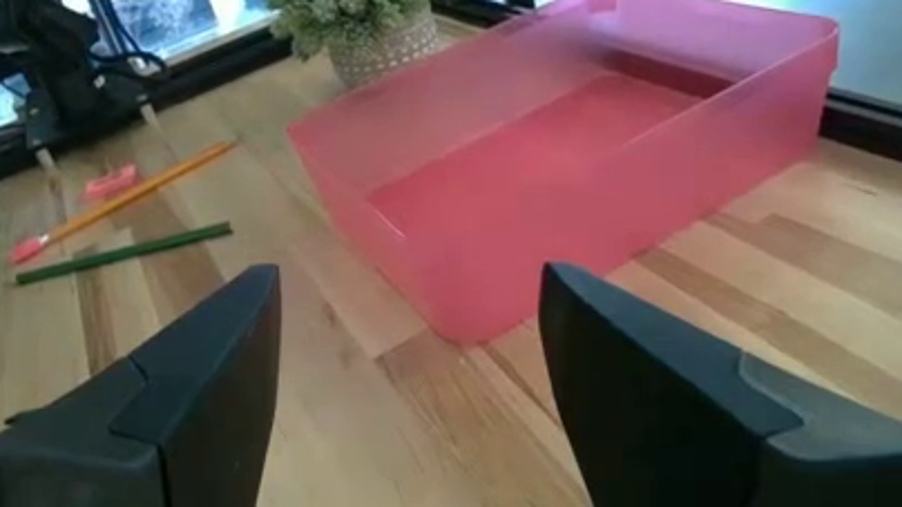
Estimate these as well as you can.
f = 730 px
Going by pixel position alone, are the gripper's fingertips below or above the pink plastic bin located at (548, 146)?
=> below
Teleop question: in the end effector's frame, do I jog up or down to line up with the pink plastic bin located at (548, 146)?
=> down
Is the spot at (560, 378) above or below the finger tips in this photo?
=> below
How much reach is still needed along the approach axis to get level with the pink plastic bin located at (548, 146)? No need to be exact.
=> approximately 14in
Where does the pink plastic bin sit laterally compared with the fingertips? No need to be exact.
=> right: 5in
